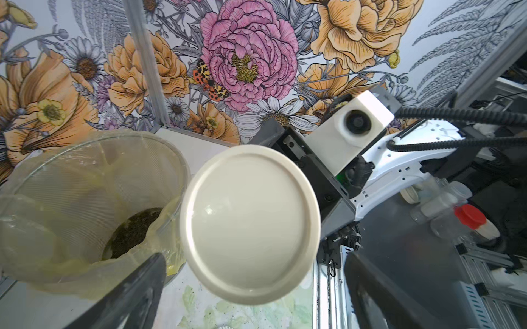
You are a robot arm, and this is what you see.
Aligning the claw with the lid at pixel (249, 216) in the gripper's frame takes 0.5 cm left and 1.6 cm up.
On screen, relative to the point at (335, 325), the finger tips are higher.
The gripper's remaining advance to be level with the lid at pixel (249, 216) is 1.5 cm.
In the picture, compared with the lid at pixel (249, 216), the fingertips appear lower.
